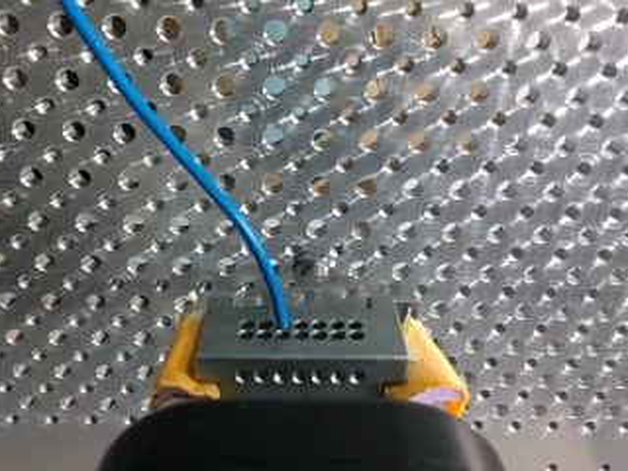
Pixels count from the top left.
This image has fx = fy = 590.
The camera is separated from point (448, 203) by 259 mm.
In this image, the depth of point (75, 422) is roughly 300 mm.
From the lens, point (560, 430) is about 318 mm away.
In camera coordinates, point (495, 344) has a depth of 292 mm.
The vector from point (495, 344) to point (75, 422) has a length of 217 mm.
